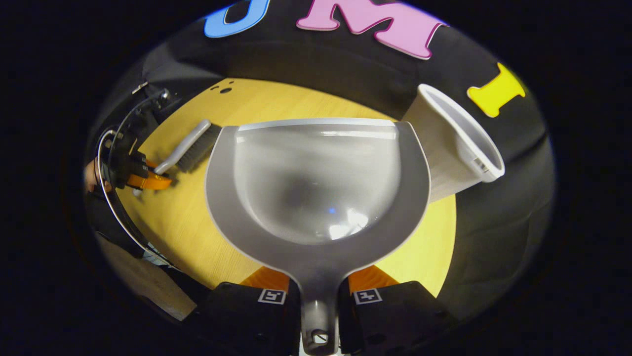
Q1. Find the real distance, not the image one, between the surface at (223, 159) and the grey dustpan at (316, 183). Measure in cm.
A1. 10.2

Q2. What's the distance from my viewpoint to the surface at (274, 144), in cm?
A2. 16.0

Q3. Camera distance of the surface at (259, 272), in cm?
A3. 9.6

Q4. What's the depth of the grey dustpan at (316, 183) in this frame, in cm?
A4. 15.9

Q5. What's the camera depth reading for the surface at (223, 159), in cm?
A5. 14.5

